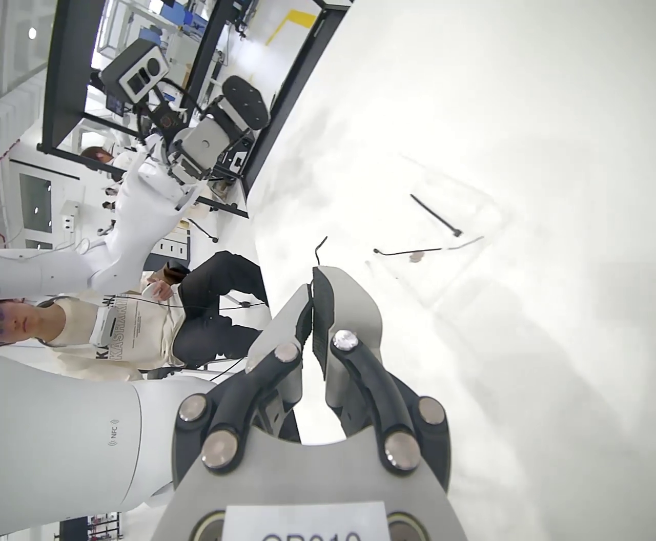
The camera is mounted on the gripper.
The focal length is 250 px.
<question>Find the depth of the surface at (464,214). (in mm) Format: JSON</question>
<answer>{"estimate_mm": 198}</answer>
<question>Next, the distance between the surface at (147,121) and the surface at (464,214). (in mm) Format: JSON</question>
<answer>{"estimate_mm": 408}</answer>
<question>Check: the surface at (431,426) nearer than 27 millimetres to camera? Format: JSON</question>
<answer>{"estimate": false}</answer>
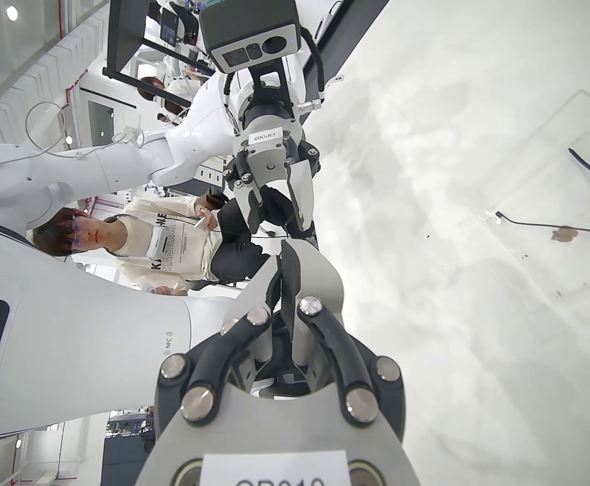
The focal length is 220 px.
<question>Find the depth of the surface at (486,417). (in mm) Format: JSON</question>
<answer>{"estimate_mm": 155}</answer>
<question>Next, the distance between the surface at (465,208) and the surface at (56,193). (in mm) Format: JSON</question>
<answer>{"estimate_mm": 595}</answer>
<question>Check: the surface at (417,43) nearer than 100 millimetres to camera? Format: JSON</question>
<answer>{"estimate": false}</answer>
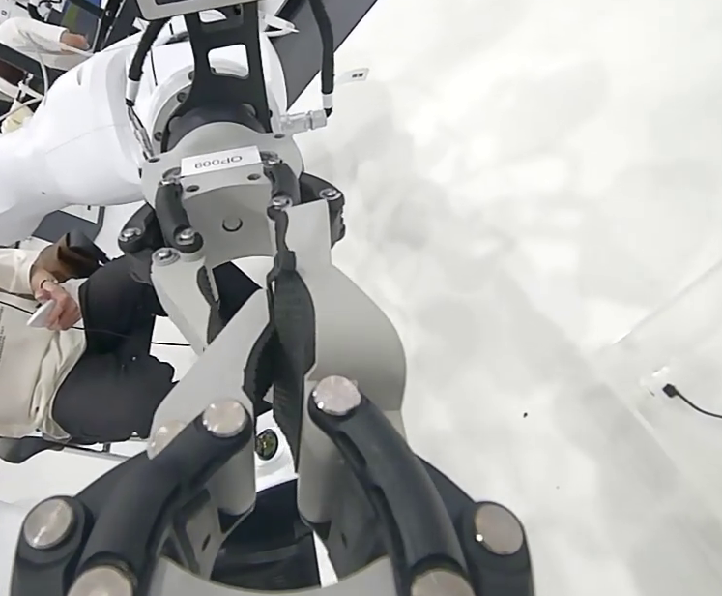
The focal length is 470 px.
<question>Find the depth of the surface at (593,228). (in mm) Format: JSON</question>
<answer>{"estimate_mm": 231}</answer>
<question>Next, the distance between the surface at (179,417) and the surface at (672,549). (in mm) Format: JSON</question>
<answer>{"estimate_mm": 190}</answer>
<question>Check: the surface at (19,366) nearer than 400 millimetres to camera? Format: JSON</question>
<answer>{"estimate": false}</answer>
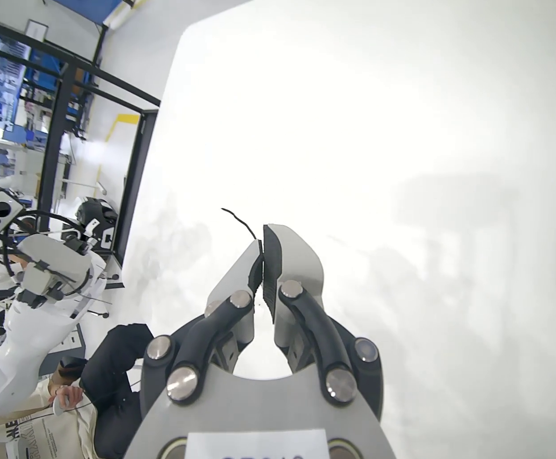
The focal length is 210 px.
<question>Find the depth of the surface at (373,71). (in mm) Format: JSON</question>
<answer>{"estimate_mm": 201}</answer>
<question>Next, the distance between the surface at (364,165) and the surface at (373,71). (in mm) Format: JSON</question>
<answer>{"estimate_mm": 96}</answer>
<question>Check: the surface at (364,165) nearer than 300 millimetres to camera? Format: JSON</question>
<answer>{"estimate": true}</answer>
